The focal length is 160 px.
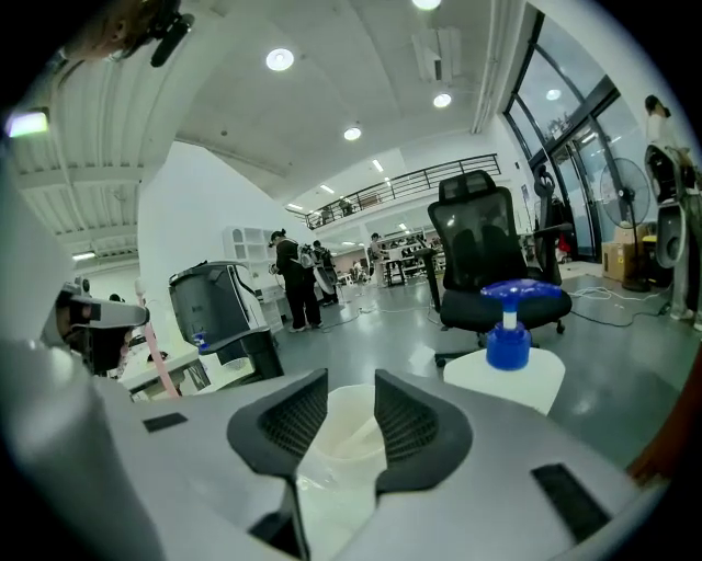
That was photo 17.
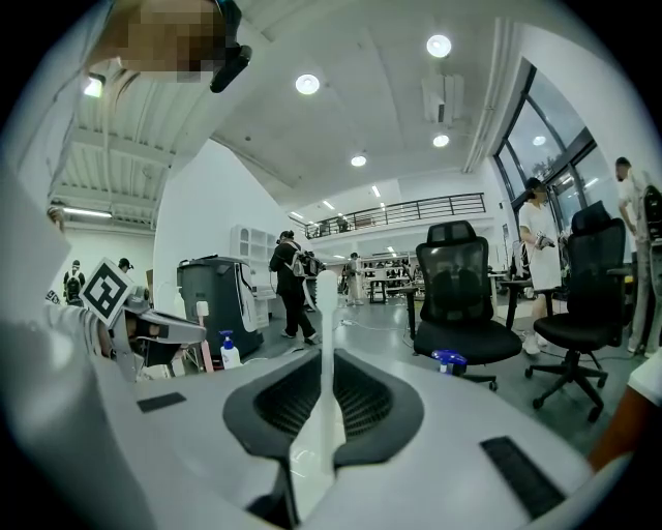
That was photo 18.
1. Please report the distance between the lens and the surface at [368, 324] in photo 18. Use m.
2.50 m
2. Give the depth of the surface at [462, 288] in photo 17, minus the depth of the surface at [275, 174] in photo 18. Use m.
-5.01 m
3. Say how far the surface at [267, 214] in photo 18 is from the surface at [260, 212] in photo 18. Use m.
0.20 m
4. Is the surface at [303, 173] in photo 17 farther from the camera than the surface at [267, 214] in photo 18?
yes
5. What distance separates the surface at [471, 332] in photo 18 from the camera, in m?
0.60 m
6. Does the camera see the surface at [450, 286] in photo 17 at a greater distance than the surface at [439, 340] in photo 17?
no
